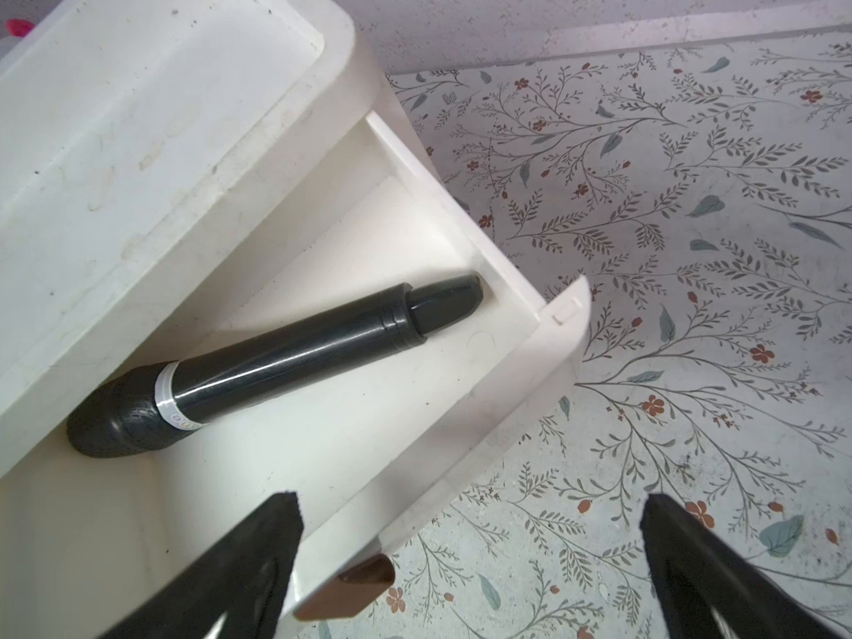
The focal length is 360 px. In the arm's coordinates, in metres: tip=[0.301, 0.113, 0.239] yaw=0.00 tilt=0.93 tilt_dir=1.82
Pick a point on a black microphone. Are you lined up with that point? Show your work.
Black microphone: pixel (146, 409)
Where the gripper would land, going straight down: (559, 496)
Gap right in the picture ≈ -0.185 m
Gap up in the picture ≈ 0.040 m
Picture right, in the arm's axes = (cos(yaw), sin(yaw)) = (cos(0.00), sin(0.00)) = (1.000, 0.000)
Picture up, in the arm's axes = (-sin(yaw), cos(yaw)) = (0.000, 1.000)
Move = gap right × picture right + gap up × picture up = -0.185 × (1.000, 0.000) + 0.040 × (0.000, 1.000) = (-0.185, 0.040) m
Target = tip + move = (0.301, 0.113) + (-0.185, 0.040) = (0.116, 0.153) m
Length of the move = √((-0.185)² + 0.040²) = 0.189 m
Lined up (within 0.02 m)? 0.189 ≥ 0.02, so no
